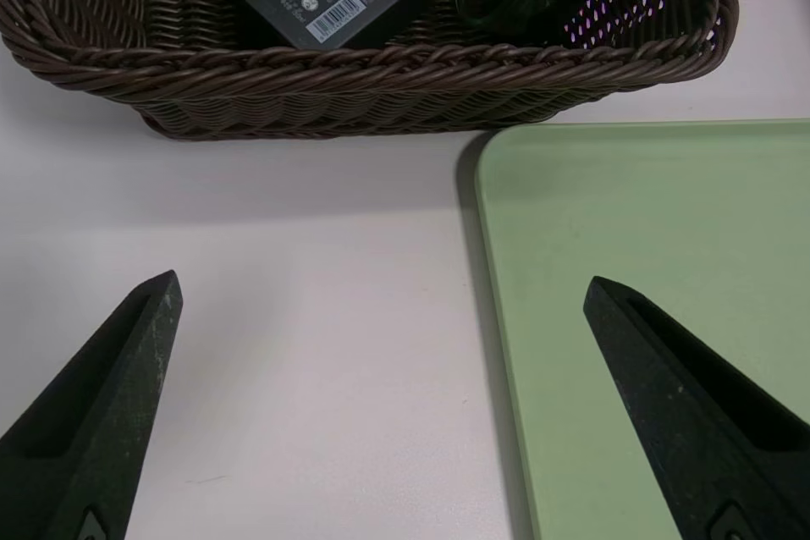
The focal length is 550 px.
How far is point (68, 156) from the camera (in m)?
0.29
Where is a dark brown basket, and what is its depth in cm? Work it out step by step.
Position in the image: (358, 81)
Endpoints: (30, 69), (712, 69)
Apparent size = 712 − 30 = 682 px
Actual size ≈ 27.0 cm
Distance = focal length × actual size / apparent size = 550 × 27.0 / 682 = 21.8 cm
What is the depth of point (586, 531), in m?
0.26
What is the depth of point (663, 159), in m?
0.33
